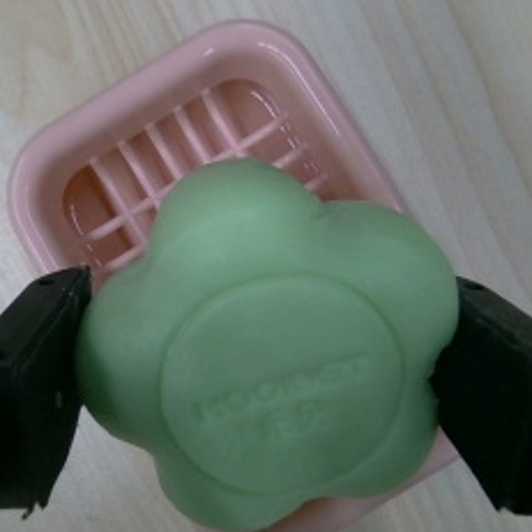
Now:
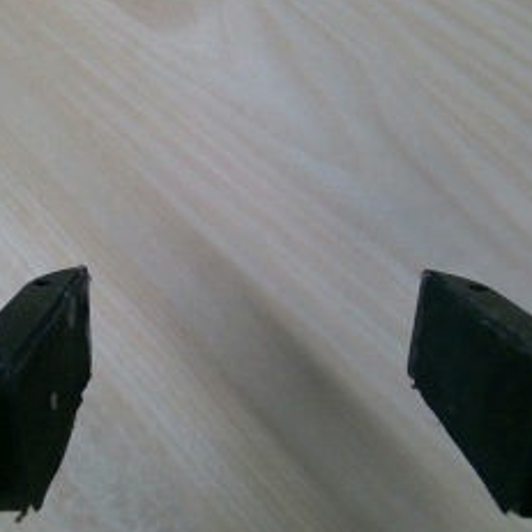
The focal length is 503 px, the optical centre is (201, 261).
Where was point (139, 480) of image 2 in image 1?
out of view
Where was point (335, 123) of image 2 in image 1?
out of view
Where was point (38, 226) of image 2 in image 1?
out of view
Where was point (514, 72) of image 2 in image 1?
out of view
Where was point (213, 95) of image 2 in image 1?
out of view
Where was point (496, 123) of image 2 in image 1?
out of view
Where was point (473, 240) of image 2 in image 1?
out of view
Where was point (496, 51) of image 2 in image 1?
out of view
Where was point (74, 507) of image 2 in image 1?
out of view
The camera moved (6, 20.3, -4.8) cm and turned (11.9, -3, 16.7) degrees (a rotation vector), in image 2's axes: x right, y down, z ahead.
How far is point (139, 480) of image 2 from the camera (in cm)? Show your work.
Same point in image 1: out of view, so can't triangulate
Estimated depth ≈ 15.0 cm
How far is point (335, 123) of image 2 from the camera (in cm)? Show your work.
Same point in image 1: out of view, so can't triangulate
Estimated depth ≈ 16.6 cm
